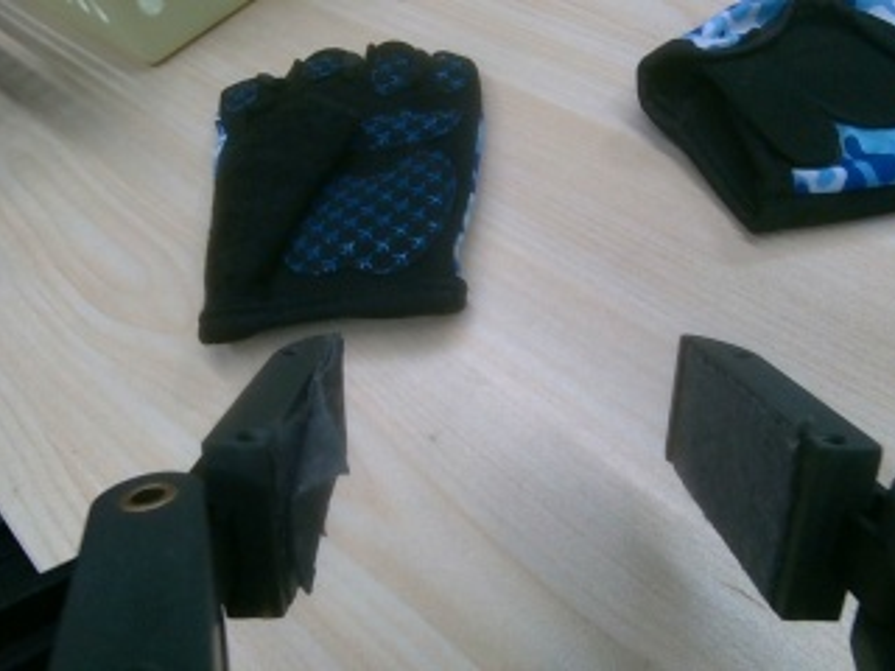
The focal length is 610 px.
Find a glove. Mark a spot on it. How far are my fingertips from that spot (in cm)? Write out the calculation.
Where the fingertips would meet: pixel (500, 370), depth ≈ 11.2 cm
Glove: pixel (348, 138), depth ≈ 18.7 cm
Ahead = object depth - fingertip depth = 18.7 - 11.2 = 7.5 cm
Right of the fingertips ≈ -4.1 cm
Down from the fingertips ≈ -6.7 cm
Distance = √(ahead² + right² + down²) = √(7.5² + (-4.1)² + (-6.7)²) = 10.9 cm
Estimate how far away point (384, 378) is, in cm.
15.1
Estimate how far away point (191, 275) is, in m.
0.179
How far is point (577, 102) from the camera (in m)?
0.194
